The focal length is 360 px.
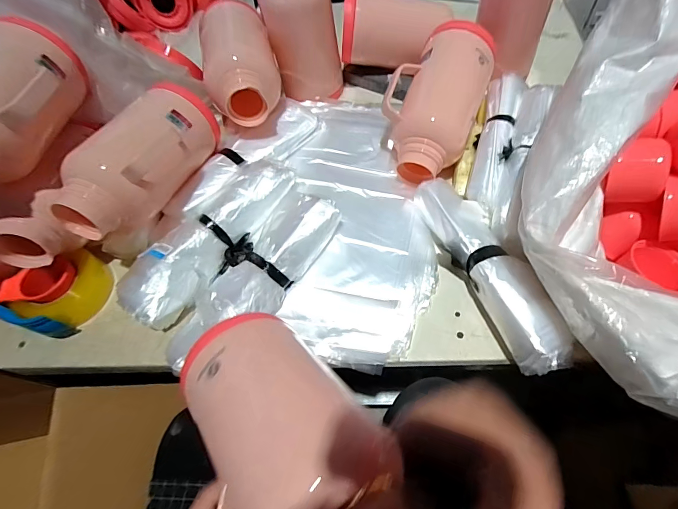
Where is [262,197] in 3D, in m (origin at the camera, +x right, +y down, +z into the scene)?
(-0.117, -0.088, 0.584)

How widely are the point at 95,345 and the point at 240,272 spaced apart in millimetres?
247

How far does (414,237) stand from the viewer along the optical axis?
0.555 m

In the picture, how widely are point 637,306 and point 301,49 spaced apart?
67.4 cm

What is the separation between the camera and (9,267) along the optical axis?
1.759 ft

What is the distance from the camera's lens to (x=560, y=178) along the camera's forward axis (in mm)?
411

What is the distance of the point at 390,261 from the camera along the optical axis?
21.05 inches

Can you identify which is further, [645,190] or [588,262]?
[645,190]

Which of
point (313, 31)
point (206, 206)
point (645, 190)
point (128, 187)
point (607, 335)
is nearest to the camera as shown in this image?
point (607, 335)

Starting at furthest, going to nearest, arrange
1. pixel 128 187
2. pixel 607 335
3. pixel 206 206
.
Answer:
pixel 206 206 → pixel 128 187 → pixel 607 335

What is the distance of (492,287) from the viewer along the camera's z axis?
0.460m

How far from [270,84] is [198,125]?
135mm

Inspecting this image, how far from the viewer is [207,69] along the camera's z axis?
60.6 cm

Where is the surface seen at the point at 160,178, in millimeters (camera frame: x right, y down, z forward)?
(-246, -105, 531)

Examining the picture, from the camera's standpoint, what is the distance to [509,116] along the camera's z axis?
0.605 metres

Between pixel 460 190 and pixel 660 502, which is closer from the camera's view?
pixel 660 502

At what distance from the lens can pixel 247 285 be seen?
0.490 meters

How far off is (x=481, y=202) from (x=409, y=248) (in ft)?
0.430

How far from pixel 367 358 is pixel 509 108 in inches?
19.37

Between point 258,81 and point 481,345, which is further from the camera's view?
point 258,81

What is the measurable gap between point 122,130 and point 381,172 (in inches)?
15.16

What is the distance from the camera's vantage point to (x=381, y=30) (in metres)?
0.694

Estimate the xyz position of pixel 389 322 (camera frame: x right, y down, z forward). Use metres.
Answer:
(0.074, 0.097, 0.506)
